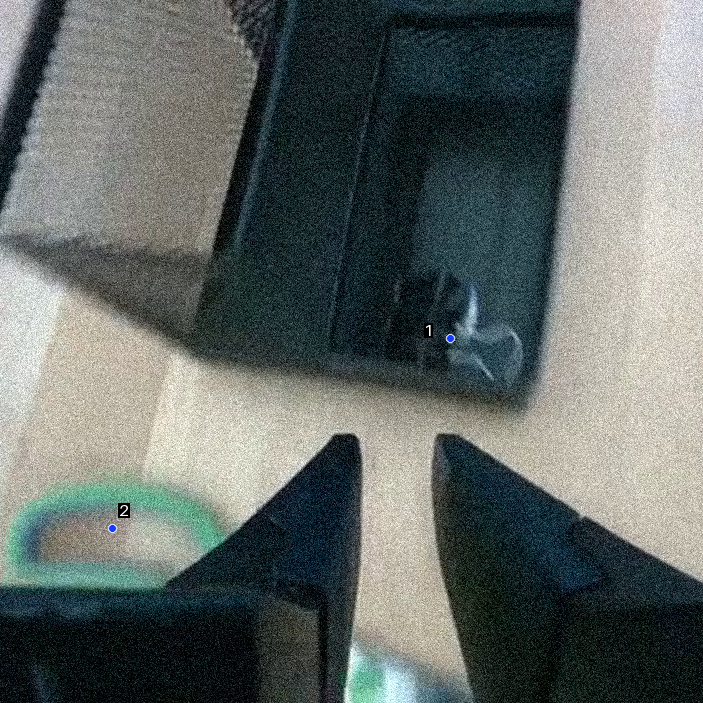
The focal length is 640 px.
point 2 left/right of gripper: Left.
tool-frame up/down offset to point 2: Down: 0.064 m.
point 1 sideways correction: Right: 0.026 m.
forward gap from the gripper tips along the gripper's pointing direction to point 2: 0.074 m.
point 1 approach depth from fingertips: 0.085 m.
